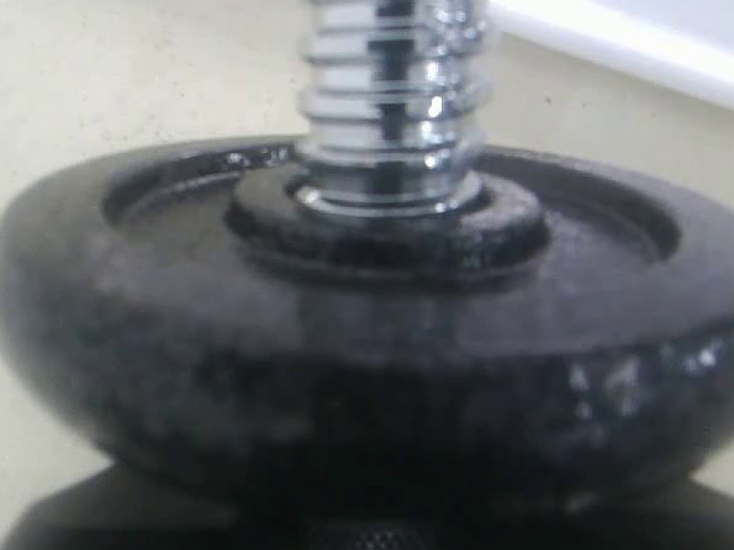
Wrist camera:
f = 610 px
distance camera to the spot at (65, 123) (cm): 19
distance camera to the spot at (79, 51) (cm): 19
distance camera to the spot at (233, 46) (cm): 18
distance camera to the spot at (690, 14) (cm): 18
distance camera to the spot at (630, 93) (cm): 18
